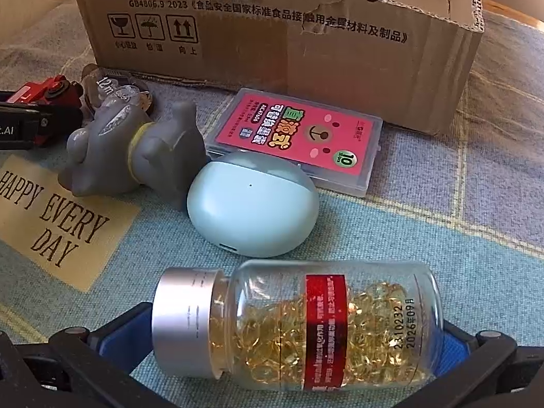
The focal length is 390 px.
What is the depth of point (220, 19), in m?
0.193
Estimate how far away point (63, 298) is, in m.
0.158
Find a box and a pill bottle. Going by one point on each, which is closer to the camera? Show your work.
Box: pixel (394, 56), depth: about 17.8 cm
Pill bottle: pixel (276, 325), depth: about 10.7 cm
Compare the depths: 10.7 < 17.8
Closer to the camera: pill bottle
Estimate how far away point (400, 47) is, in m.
0.173
